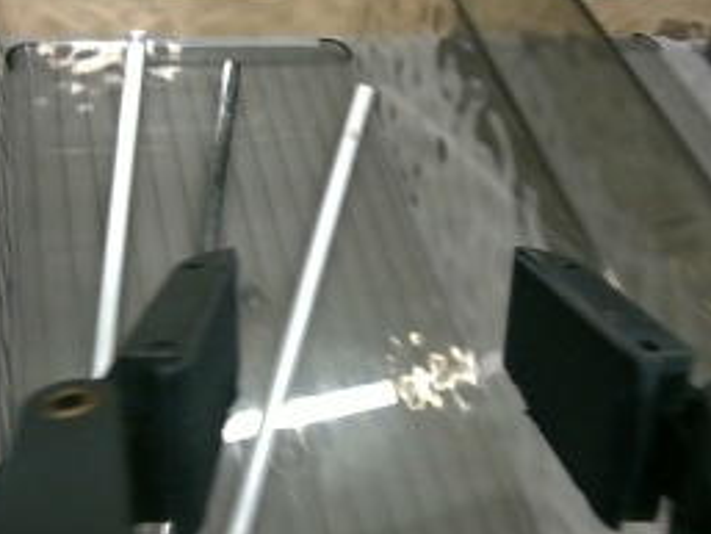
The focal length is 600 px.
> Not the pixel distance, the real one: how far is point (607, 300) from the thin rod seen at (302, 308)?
Approx. 13.1 cm.
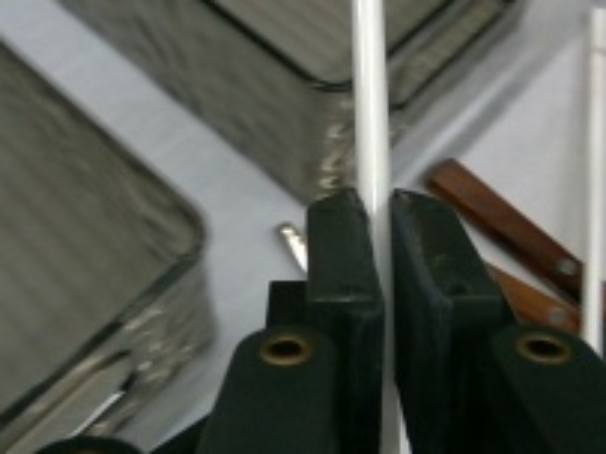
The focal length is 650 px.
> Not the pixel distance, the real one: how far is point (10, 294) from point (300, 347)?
Approx. 19.0 cm.
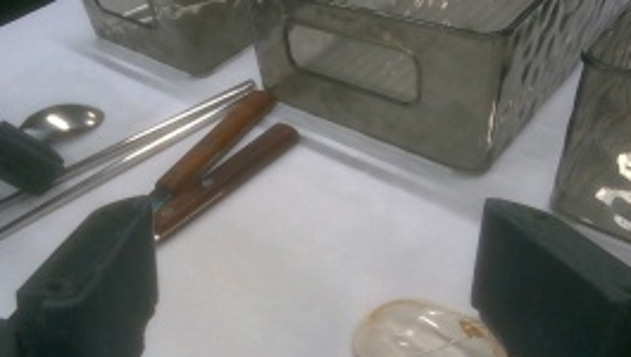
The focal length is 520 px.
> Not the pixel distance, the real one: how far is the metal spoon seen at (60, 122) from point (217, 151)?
Approx. 12.3 cm.
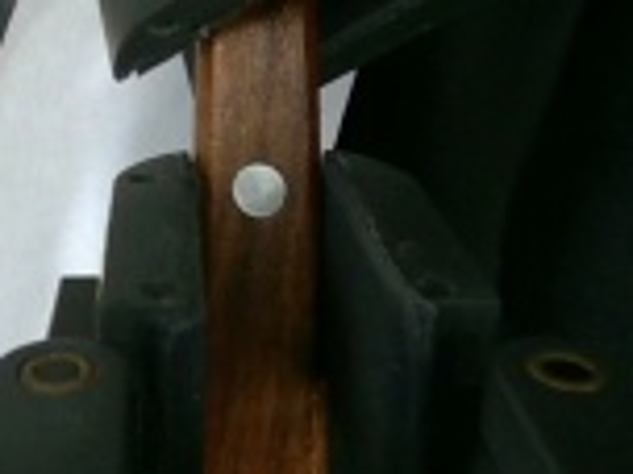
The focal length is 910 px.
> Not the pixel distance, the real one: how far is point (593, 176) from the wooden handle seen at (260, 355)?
Approx. 15.5 cm.
